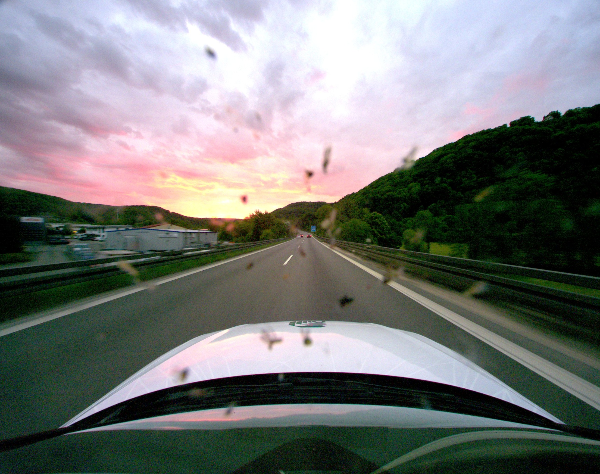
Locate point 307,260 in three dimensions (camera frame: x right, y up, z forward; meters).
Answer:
(0.21, -1.54, 13.94)

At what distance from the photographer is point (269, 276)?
862cm

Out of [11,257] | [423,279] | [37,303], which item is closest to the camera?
[37,303]

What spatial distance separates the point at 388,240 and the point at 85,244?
235ft

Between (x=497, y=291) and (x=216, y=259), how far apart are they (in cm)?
1381

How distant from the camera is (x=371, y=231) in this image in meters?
64.8

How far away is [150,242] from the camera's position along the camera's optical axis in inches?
1773

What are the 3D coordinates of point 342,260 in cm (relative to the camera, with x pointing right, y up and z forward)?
(239, -151, 1406)

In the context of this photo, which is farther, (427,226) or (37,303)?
(427,226)

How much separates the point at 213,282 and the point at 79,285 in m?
3.56

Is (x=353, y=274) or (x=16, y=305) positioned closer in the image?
(x=16, y=305)

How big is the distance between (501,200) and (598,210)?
1360 cm

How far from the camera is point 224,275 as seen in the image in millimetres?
8857

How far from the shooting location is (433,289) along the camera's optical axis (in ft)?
20.8

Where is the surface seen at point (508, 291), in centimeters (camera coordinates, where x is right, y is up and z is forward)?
(387, -105, 425)

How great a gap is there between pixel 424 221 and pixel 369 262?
5985 cm

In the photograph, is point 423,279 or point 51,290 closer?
point 51,290

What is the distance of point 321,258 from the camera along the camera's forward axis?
1506cm

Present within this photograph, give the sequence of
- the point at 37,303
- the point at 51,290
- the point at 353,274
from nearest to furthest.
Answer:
the point at 37,303 → the point at 51,290 → the point at 353,274

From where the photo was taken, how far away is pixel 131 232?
45.1 metres

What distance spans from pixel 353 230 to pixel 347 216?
53.5 feet

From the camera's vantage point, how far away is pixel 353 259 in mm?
14445

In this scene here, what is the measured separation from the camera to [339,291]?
6238 mm
